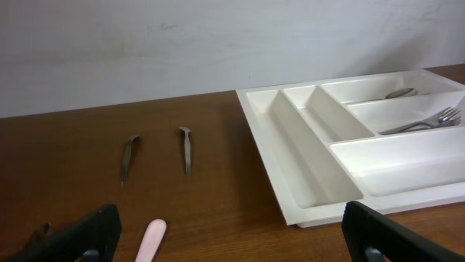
- In order to align with the tray at 335,164, should the arm translate left or right?
= right
- How much do the fingers need to go left or right to get in line with the pink handle at 154,233 (centimetres)? Roughly is fine.
= 9 to the left
- What is the depth gap between the gripper fingertips and the pink handle at 154,233, along the approach direction only (centimetres)? Roughly is fine. Just the number.
= 12
- From the wrist camera's point of view, how high or low is the pink handle at 154,233 relative to the gripper's aim (centimetres)? Roughly is fine.
= 15 down
- Compute the distance along the gripper's forward axis from the finger tips to the tray at 335,164. Answer in centimetres. Roughly is fine. Just the number.
= 18
